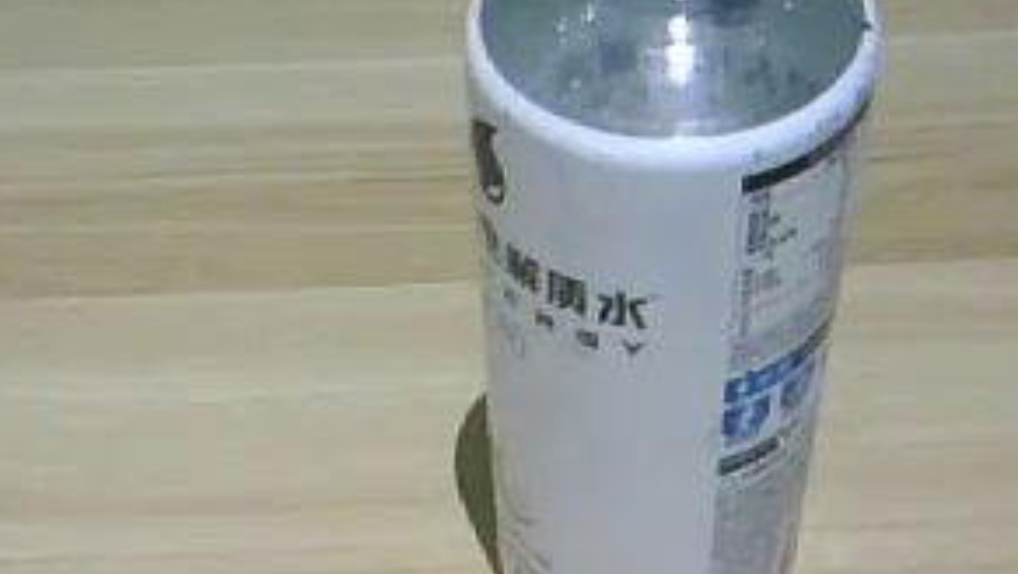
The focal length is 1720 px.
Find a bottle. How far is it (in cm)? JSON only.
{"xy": [676, 50], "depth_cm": 25.1}
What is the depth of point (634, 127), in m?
0.251
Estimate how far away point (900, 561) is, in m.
0.387
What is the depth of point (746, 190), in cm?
25.6
